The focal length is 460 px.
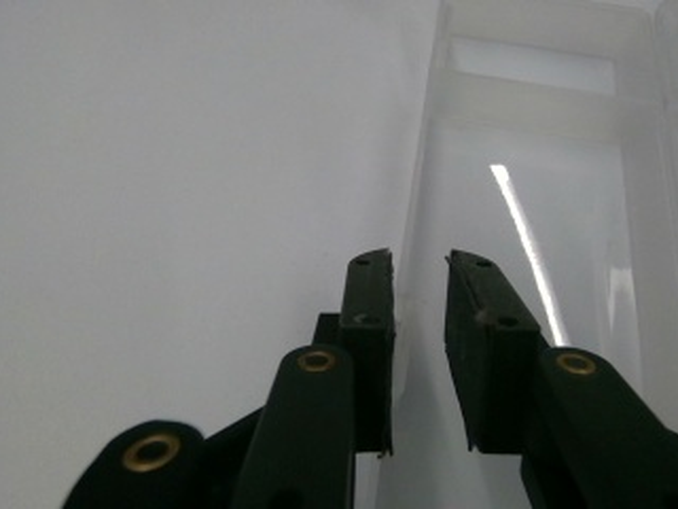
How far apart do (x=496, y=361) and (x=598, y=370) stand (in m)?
0.01

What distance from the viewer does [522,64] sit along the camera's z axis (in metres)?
0.17

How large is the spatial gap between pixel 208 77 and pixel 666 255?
16.1cm

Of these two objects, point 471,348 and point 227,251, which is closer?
point 471,348

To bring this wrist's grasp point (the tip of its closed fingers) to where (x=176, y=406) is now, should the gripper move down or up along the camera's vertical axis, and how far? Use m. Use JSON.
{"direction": "down", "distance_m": 0.032}

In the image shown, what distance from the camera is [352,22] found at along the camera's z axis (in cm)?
17.7

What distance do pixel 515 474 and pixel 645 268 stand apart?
7.2cm

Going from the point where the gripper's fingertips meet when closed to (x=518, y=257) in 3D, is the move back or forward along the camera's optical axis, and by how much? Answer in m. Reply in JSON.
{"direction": "forward", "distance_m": 0.022}

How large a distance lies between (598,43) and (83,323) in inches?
7.90

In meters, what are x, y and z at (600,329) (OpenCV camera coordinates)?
(0.073, 0.021, 0.123)

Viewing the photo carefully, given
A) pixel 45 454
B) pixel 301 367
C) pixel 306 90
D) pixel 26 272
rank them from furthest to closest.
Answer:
1. pixel 306 90
2. pixel 26 272
3. pixel 45 454
4. pixel 301 367

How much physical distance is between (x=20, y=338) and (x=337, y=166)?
0.10 metres

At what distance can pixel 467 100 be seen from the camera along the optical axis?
0.521 feet

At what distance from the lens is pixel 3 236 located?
14.1cm

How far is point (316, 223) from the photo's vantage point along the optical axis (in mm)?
140

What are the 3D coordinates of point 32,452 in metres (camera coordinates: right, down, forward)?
(-0.073, 0.048, 0.116)

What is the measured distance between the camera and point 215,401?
0.12 meters

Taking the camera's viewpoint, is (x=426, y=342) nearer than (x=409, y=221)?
Yes

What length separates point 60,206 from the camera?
0.475ft

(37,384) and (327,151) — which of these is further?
(327,151)

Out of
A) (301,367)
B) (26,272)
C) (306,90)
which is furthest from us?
(306,90)

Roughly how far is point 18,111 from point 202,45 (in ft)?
0.21

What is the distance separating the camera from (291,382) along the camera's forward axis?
67 mm

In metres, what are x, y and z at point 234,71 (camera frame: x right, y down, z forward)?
(-0.037, -0.065, 0.167)

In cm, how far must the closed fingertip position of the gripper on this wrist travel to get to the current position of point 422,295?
1.7

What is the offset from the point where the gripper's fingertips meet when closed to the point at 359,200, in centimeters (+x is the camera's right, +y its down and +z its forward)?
(-1.1, -2.3, 3.2)

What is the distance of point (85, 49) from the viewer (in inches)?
6.79
